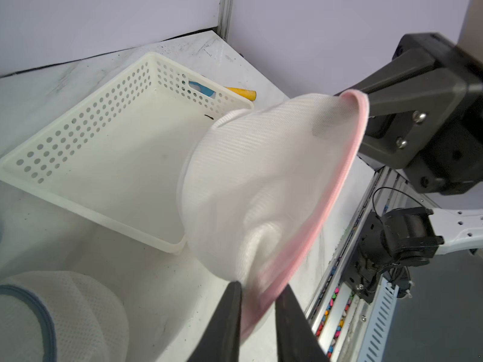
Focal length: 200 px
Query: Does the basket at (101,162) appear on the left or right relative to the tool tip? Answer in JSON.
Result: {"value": "left"}
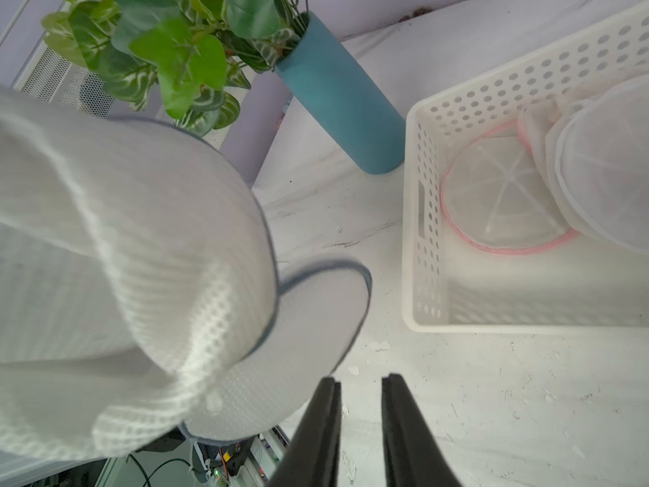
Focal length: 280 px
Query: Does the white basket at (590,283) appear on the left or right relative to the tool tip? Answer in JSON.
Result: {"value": "right"}
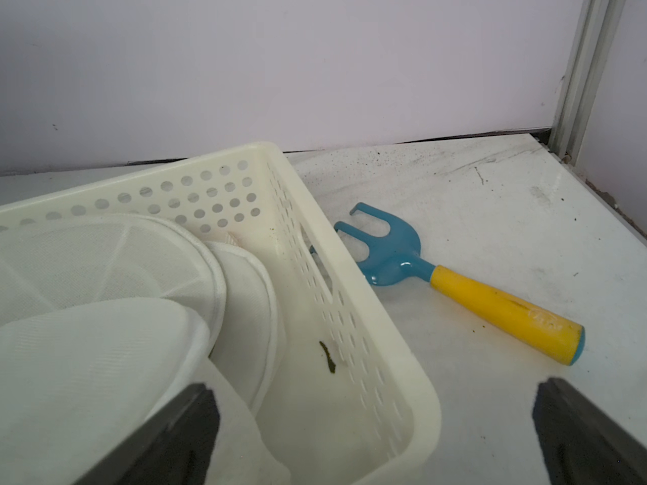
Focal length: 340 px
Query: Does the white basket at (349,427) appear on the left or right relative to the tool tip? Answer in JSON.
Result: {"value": "left"}
